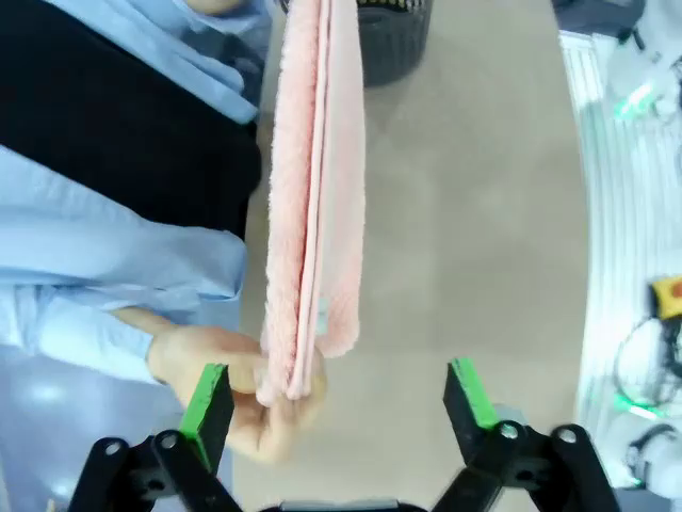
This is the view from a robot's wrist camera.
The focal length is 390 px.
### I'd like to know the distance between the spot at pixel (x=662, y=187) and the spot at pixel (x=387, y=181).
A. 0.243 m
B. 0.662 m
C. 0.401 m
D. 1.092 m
B. 0.662 m

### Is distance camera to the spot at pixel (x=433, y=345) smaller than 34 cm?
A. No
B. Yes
A. No

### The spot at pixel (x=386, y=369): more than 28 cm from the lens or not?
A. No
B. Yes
B. Yes

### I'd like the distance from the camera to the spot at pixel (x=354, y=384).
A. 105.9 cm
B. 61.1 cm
B. 61.1 cm

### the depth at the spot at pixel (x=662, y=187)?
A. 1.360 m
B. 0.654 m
B. 0.654 m

